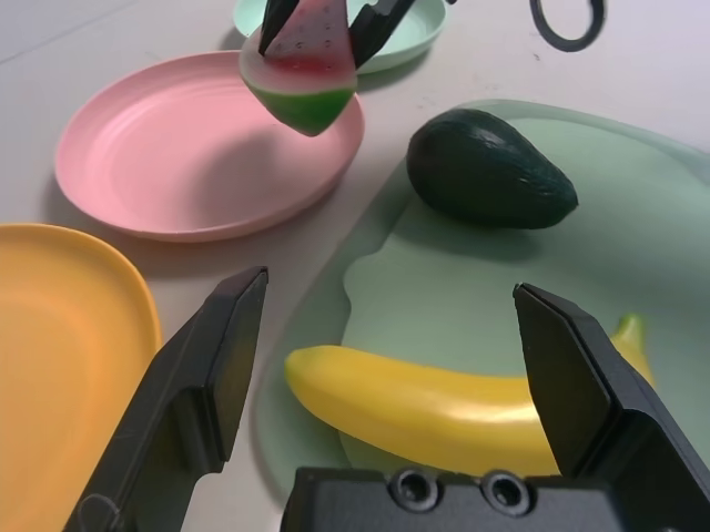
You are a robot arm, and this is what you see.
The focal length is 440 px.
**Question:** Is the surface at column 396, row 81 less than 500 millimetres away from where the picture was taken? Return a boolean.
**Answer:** True

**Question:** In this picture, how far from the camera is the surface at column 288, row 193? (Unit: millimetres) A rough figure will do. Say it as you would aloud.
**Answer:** Two hundred eighty-three millimetres.

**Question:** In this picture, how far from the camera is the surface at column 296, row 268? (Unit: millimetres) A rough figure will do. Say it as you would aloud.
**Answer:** Two hundred fifty-two millimetres.

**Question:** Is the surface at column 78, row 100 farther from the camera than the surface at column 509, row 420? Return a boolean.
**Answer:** True

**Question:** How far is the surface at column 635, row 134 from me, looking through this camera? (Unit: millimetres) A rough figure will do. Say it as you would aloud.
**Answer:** Three hundred twenty-three millimetres.

